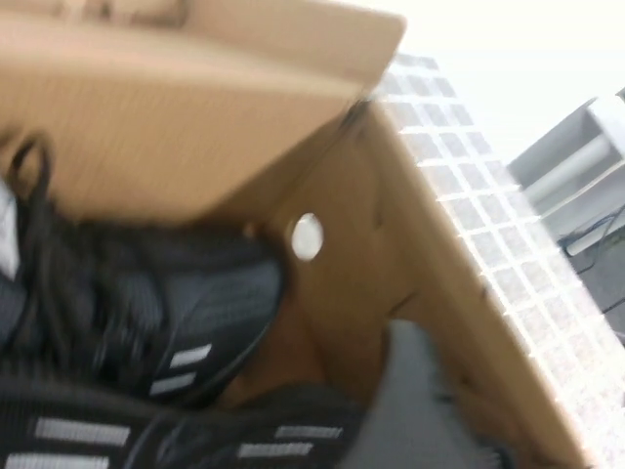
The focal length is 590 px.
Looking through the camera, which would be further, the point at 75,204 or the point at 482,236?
the point at 482,236

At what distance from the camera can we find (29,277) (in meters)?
0.207

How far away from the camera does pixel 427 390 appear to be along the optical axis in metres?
0.098

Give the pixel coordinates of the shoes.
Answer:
(165, 323)

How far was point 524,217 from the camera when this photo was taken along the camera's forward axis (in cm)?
56.4

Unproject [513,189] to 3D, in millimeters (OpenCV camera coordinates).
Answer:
(201, -53, 584)

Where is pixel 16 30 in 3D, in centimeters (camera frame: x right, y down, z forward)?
(-10.0, -7.3, 20.4)

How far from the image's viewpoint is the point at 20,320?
0.646 feet

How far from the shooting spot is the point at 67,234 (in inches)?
9.40

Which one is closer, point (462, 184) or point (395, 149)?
point (395, 149)

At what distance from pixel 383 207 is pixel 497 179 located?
1.048ft

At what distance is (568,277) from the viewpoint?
1.785ft

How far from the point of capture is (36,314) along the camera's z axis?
8.02 inches

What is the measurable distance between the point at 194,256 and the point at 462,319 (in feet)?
0.418

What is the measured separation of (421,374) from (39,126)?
0.586ft

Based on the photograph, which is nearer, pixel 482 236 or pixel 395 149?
pixel 395 149

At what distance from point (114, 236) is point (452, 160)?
367 mm

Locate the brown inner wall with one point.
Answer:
(362,264)

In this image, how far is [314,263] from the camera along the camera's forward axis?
1.111 ft
